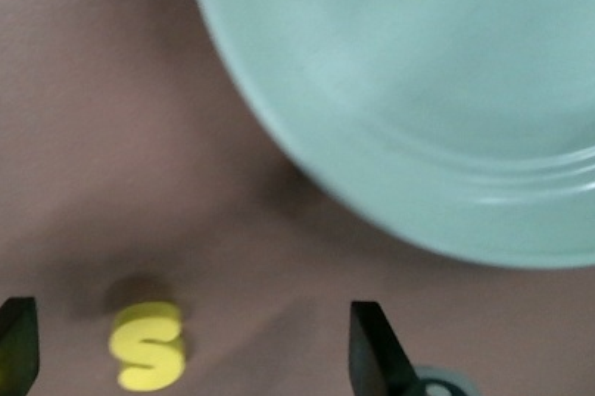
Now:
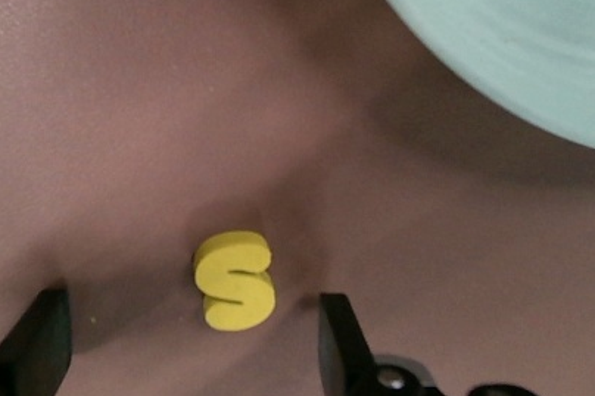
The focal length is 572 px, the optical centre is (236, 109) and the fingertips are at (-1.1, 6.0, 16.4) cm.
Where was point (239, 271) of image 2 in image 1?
[151, 340]
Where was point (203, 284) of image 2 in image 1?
[118, 350]
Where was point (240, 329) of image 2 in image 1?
[150, 389]
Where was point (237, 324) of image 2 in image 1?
[147, 386]
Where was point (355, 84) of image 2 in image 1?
[242, 164]
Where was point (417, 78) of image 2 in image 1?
[293, 179]
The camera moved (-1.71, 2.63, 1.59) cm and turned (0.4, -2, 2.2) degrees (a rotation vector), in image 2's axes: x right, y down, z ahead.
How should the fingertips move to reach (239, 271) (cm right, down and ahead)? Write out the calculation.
In image 1: (151, 340)
Lens distortion: small
With the camera's turn undone = (151, 340) rotated by (-0.4, 2, -2.2) degrees = (180, 346)
Parallax in y = 346 - 271 = 75 px
Pixels from centre = 346 - 109 = 237 px
Depth = (focal length * move down - pixels from centre * move ahead) / parallax = (572 * 2.63 - 237 * 1.59) / 75 = (1504.36 - 376.83) / 75 = 1127.53 / 75 = 15.0 cm
Right of the camera = (x - centre x) * depth / focal length = (239 - 236) * 15.0 / 572 = 0.1 cm
Down from the camera = (y - centre y) * depth / focal length = (271 - 109) * 15.0 / 572 = 4.2 cm
Offset = (right, down, depth) - fingertips = (0.1, 4.2, 15.0) - (-1.1, 6.0, 16.4) = (1.2, -1.8, -1.4) cm
If I closed now, would that point be between the fingertips? no
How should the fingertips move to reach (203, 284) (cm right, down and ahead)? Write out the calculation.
In image 1: (118, 350)
Lens distortion: small
With the camera's turn undone = (118, 350) rotated by (-0.4, 2, -2.2) degrees = (148, 357)
Parallax in y = 357 - 284 = 73 px
Pixels from centre = 357 - 109 = 248 px
Depth = (focal length * move down - pixels from centre * move ahead) / parallax = (572 * 2.63 - 248 * 1.59) / 73 = (1504.36 - 394.32) / 73 = 1110.04 / 73 = 15.2 cm
Right of the camera = (x - centre x) * depth / focal length = (203 - 236) * 15.2 / 572 = -0.9 cm
Down from the camera = (y - centre y) * depth / focal length = (284 - 109) * 15.2 / 572 = 4.7 cm
Offset = (right, down, depth) - fingertips = (-0.9, 4.7, 15.2) - (-1.1, 6.0, 16.4) = (0.2, -1.3, -1.2) cm
If I closed now, would that point be between the fingertips? maybe
